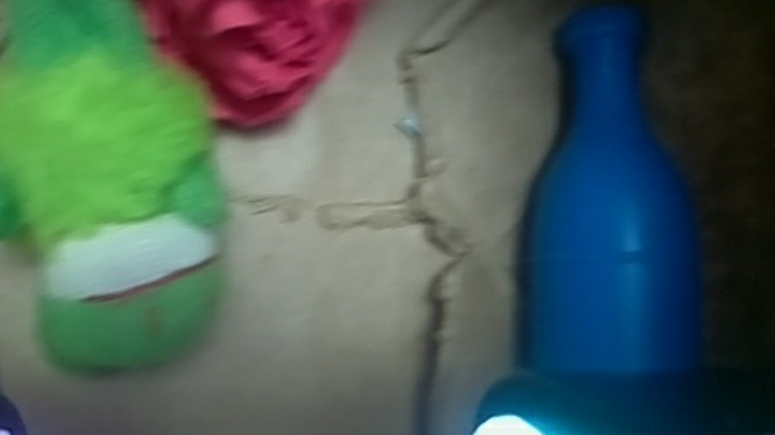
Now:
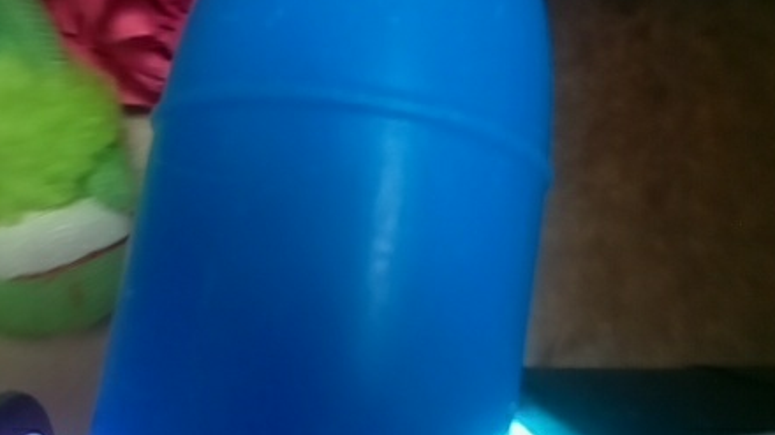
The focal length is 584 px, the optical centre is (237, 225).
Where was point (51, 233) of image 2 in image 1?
[132, 250]
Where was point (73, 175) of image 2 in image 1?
[158, 184]
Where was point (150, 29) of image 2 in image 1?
[253, 19]
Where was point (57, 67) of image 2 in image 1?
[147, 67]
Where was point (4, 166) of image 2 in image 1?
[84, 170]
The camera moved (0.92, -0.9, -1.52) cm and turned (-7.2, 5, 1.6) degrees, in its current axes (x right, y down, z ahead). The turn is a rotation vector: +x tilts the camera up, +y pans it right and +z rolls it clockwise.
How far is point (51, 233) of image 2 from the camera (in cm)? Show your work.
Same point in image 1: (132, 250)
Lens distortion: small
Corrected for the turn = (132, 250) rotated by (7.2, -5, -1.6) degrees = (78, 180)
Parallax in y = 180 − 233 = -53 px
Pixels from centre = 180 − 225 = -45 px
Depth = (focal length × move down − pixels from centre × move ahead) ÷ parallax = (584 × (-0.9) − (-45) × (-1.52)) ÷ (-53) = (-525.6 − 68.4) ÷ (-53) = -594 ÷ (-53) = 11.2 cm
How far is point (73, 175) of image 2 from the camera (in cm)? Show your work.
Same point in image 1: (158, 184)
Lens distortion: small
Corrected for the turn = (158, 184) rotated by (7.2, -5, -1.6) degrees = (101, 111)
Parallax in y = 111 − 175 = -64 px
Pixels from centre = 111 − 225 = -114 px
Depth = (focal length × move down − pixels from centre × move ahead) ÷ parallax = (584 × (-0.9) − (-114) × (-1.52)) ÷ (-64) = (-525.6 − 173.28) ÷ (-64) = -698.88 ÷ (-64) = 10.9 cm
